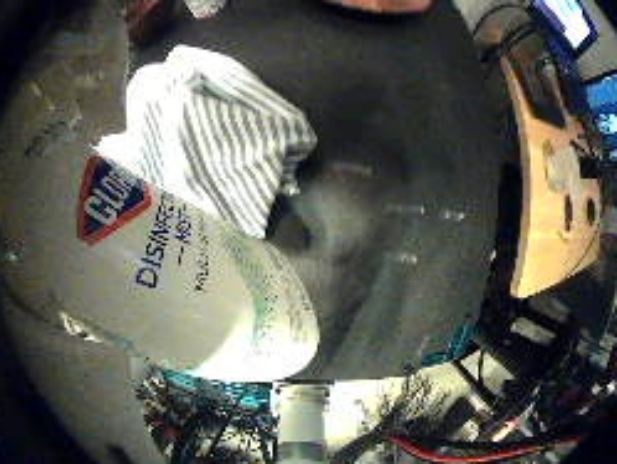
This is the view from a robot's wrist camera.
Need the farther of the surface at (x=345, y=73) and the surface at (x=345, y=348) from the camera.
Answer:
the surface at (x=345, y=348)
I want to know how far the surface at (x=330, y=321) is from the surface at (x=405, y=98). Answer in mm. No need to be exact.
Answer:
about 325 millimeters
Depth of the surface at (x=459, y=85) from the viewer in mm? No need to be exact.
Answer:
about 184 millimeters
So how far away from us is the surface at (x=241, y=135) in this picture in mm? No need to be exact.
Answer:
about 153 millimeters
What distance separates the surface at (x=330, y=321) from the camera in mm? No need to be exact.
Answer:
about 241 millimeters
More than 120 millimeters between the camera and the surface at (x=229, y=197)? (Y/N)
Answer:
Y
What is the depth value of the surface at (x=405, y=98) in mm? No need to be exact.
Answer:
about 196 millimeters
How far would I have to move to get from the surface at (x=345, y=348) to the surface at (x=241, y=135) in a straight line in mm? No need to be exact.
Answer:
about 296 millimeters
